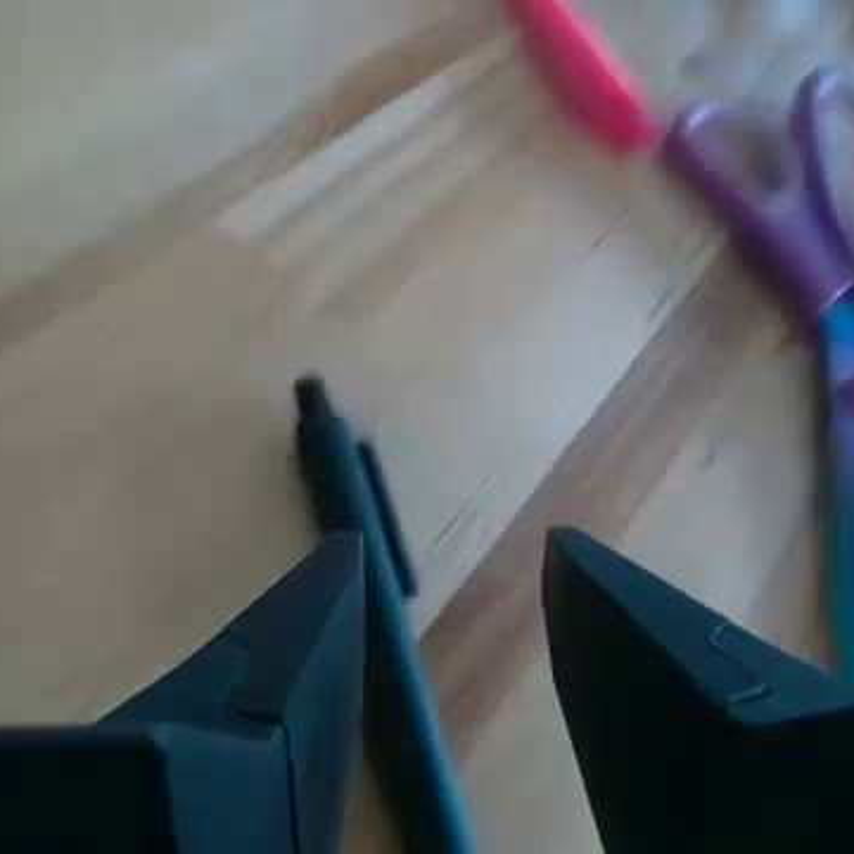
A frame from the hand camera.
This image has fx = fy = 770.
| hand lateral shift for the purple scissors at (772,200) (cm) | right 9 |
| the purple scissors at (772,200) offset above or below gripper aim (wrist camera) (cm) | up 4 |
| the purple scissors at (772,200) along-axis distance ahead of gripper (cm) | 11 |
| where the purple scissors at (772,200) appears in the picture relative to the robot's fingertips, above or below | above |
